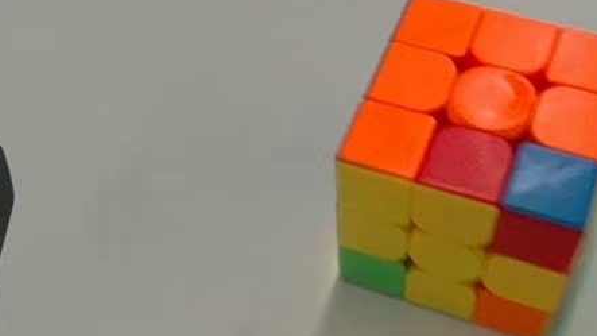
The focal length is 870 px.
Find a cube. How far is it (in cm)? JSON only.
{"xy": [485, 162], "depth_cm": 18.9}
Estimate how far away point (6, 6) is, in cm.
31.5
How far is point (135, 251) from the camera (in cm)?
25.4
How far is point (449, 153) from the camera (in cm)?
19.1
